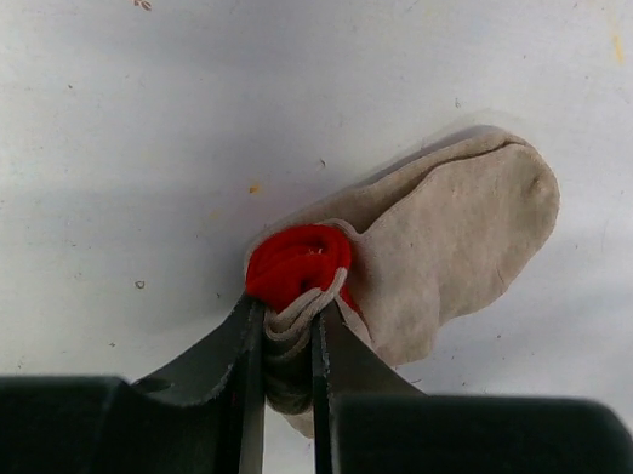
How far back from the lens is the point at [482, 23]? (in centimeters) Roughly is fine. 14
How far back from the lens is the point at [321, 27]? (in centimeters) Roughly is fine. 12
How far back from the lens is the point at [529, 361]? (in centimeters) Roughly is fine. 27
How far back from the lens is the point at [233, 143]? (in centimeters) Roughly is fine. 13
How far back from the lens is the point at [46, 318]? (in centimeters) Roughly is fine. 13
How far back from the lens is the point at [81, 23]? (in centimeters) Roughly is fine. 10
